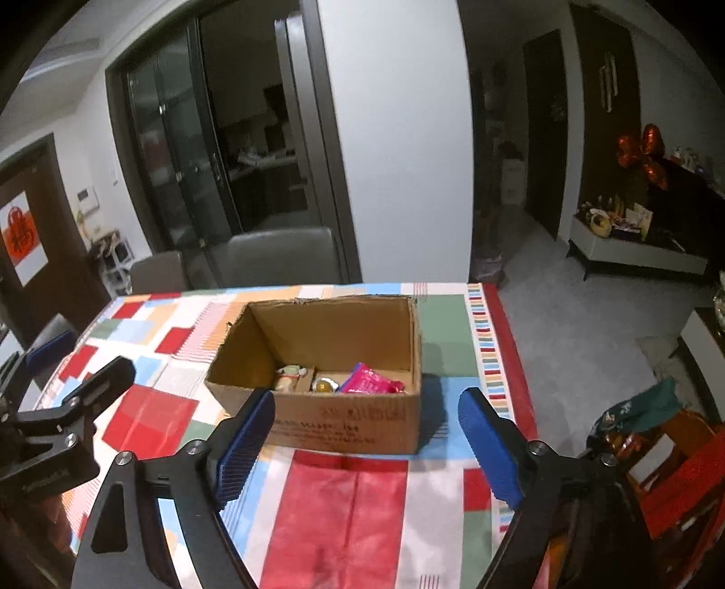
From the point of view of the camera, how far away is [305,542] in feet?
0.803

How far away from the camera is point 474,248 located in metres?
1.679

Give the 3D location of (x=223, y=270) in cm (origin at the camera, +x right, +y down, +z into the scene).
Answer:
(-103.1, -30.0, 180.3)

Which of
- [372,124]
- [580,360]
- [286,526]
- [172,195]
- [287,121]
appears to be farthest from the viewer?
[287,121]

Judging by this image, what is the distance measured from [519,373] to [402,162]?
1.061 meters

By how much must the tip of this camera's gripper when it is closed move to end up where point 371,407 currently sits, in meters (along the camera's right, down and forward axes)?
(0.003, 0.050, 0.116)

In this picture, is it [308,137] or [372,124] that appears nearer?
[372,124]

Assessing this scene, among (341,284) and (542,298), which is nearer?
(341,284)

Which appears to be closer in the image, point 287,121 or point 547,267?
point 547,267

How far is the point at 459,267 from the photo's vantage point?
142.7 centimetres

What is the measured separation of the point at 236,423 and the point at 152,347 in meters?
0.701

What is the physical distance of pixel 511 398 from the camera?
36.3 centimetres

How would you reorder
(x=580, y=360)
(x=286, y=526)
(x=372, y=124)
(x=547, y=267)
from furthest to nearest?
(x=547, y=267) → (x=580, y=360) → (x=372, y=124) → (x=286, y=526)

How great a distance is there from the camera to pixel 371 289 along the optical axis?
24.77 inches

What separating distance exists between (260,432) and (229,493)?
3.2 centimetres

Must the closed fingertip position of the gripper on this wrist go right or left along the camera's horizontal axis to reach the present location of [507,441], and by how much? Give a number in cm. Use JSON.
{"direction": "right", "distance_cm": 4.6}

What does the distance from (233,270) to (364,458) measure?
2.183 ft

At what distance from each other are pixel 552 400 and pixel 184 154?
243.6cm

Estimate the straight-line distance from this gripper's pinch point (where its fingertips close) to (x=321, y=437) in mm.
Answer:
216

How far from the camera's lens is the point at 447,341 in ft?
1.560

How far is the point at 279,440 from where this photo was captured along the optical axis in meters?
0.333

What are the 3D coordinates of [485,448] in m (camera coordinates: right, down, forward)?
(0.044, 0.051, 0.089)

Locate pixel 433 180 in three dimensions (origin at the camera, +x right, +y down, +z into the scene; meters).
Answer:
(0.306, -0.601, 1.153)

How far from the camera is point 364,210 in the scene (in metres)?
1.304

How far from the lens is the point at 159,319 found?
0.664 metres

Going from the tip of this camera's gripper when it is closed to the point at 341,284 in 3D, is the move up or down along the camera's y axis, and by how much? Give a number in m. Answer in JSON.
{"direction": "up", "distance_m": 0.107}

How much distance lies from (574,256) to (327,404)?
2.534m
